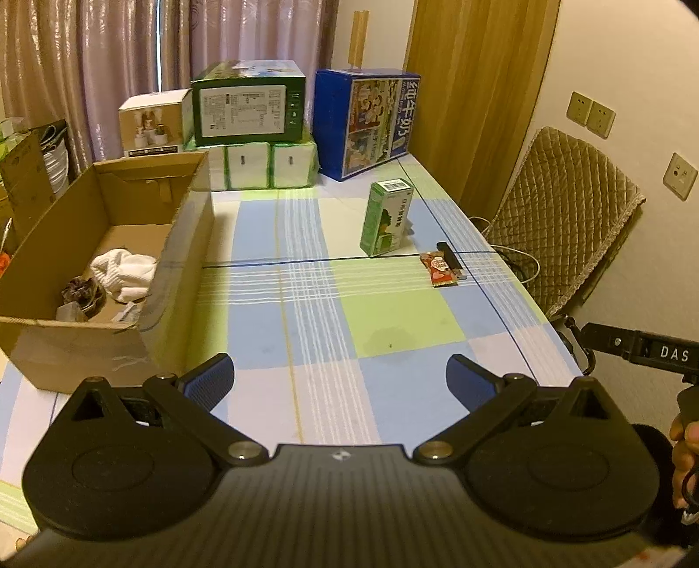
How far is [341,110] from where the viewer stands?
1.874ft

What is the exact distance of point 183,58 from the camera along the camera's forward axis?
1.111 m

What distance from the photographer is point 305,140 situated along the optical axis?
1.947 ft

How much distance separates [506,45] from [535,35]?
0.135 m

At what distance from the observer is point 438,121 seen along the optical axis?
0.836 metres

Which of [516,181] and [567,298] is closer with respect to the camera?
[567,298]

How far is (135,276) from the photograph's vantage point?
365 millimetres

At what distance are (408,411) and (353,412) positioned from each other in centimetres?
5.9

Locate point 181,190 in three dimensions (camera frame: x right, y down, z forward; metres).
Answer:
(-0.257, -0.139, 0.466)

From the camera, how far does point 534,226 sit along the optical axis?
88.2 cm

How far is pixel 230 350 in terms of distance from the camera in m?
0.352

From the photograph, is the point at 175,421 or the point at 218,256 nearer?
the point at 175,421

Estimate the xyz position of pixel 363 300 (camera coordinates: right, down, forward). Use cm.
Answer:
(2.9, 3.1, 43.6)

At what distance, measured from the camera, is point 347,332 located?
1.291 ft

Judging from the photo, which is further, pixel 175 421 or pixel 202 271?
pixel 202 271

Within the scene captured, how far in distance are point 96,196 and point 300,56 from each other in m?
1.286

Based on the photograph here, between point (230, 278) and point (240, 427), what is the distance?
0.218 meters

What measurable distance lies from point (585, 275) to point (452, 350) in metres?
0.611

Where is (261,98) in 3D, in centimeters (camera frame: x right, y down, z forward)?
(-13.9, -31.2, 49.7)

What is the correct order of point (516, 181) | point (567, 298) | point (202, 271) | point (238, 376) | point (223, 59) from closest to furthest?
point (238, 376) → point (202, 271) → point (567, 298) → point (516, 181) → point (223, 59)

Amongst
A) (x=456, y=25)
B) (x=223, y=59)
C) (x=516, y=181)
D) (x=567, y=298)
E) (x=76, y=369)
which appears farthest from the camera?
(x=223, y=59)

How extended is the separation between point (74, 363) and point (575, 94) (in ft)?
4.055

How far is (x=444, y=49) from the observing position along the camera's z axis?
683 mm
